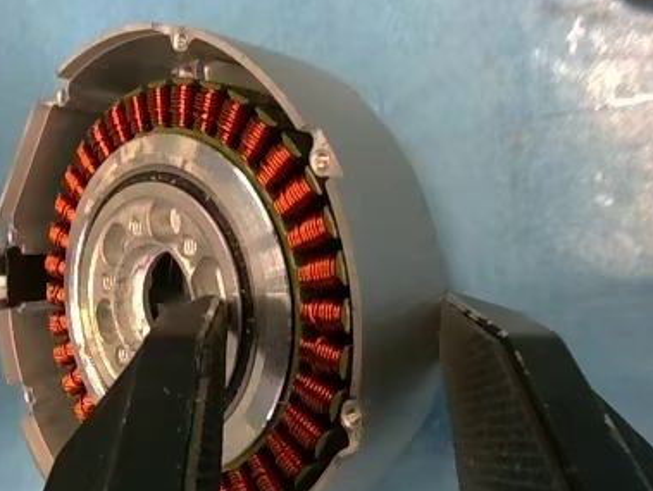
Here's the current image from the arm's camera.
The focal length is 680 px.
Question: How far from point [421, 140] is point [154, 428] in m?
Answer: 0.08 m

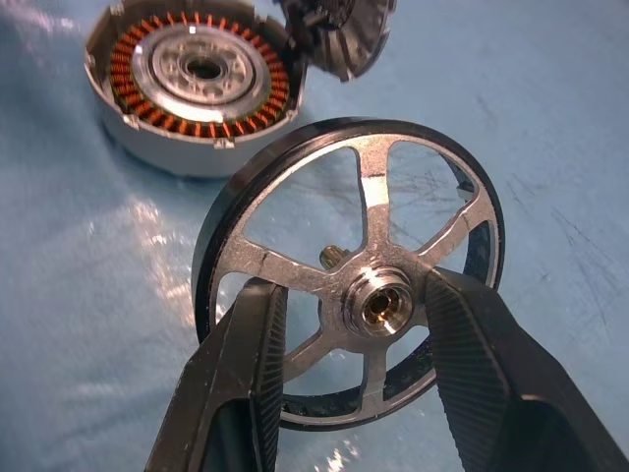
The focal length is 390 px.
Question: How far from the spoked rotor near [349, 270] is point [285, 145] in m?
Answer: 0.03 m

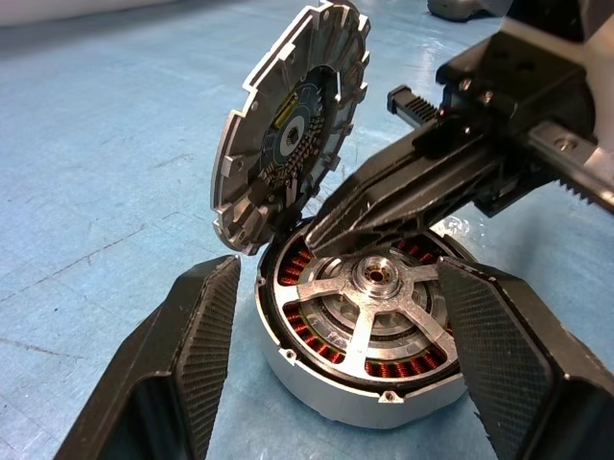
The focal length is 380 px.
Question: How far from the spoked rotor near [369, 312] is the lid near [293, 125] in m?
Answer: 0.07 m

